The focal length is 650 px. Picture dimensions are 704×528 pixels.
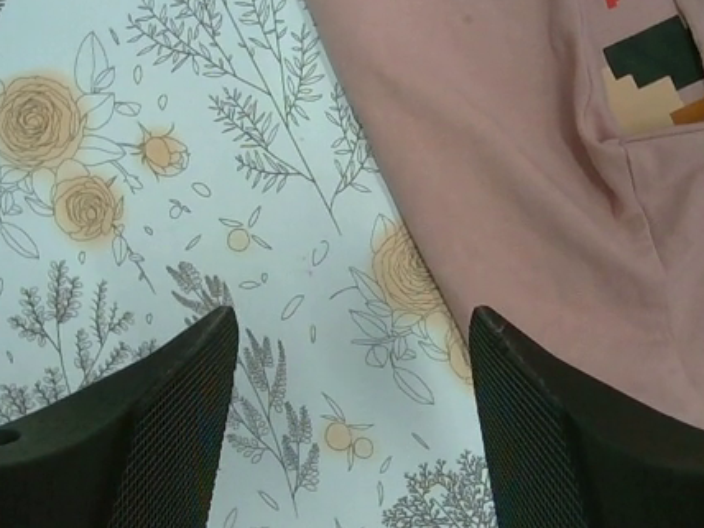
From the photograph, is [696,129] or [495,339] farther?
[696,129]

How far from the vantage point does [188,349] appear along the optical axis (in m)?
0.114

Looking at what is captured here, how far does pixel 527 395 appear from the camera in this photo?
9.9cm

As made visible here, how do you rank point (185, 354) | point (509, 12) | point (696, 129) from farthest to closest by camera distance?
point (509, 12) → point (696, 129) → point (185, 354)

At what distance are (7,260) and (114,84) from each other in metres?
0.085

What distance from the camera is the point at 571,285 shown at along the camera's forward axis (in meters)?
0.254

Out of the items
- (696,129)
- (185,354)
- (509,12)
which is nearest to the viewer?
(185,354)

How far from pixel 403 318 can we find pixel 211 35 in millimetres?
139

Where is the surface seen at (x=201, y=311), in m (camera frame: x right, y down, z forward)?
(-0.061, 0.019, 0.264)

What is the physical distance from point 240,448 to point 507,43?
19.5 cm

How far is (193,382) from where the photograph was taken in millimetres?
110

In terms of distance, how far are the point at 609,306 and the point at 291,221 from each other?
12.9 centimetres

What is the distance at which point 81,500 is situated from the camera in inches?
2.68

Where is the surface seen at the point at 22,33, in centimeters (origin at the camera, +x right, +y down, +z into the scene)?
(-13.6, -9.5, 26.3)

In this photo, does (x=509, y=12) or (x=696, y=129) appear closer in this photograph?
(x=696, y=129)

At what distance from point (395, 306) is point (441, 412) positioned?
0.046 metres

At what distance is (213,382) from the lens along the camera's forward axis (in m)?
0.123

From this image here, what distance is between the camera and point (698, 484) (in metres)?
0.049

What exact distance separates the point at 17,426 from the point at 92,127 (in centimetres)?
20.6

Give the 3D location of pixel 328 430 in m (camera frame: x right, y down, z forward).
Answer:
(-0.010, 0.067, 0.264)

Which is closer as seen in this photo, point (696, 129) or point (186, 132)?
point (696, 129)

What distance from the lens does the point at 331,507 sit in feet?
0.867

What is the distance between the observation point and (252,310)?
263 millimetres
